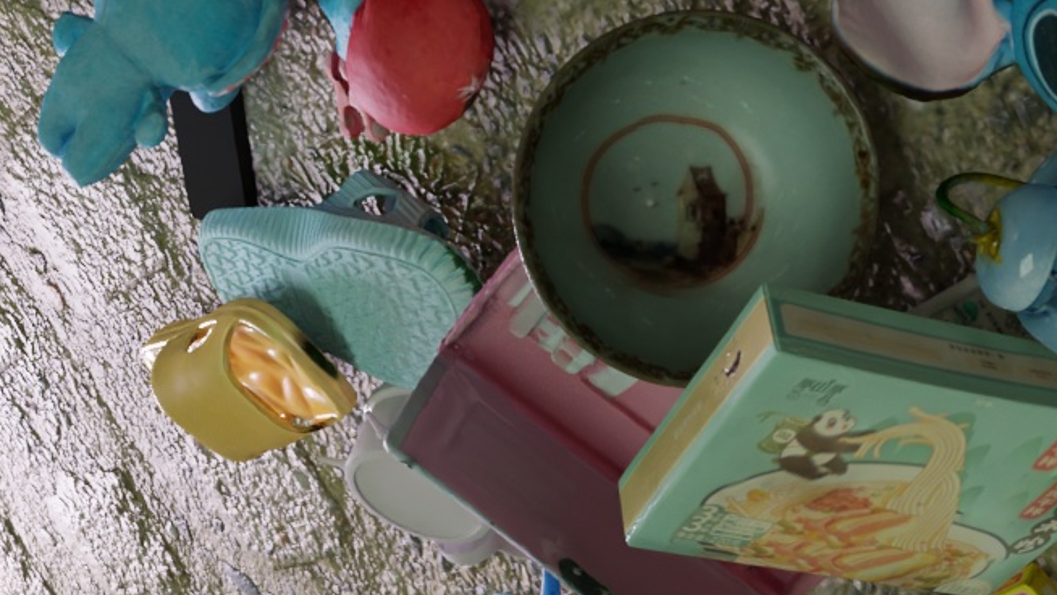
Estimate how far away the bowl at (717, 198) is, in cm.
67.4
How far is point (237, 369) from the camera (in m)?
0.93
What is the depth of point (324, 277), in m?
0.85
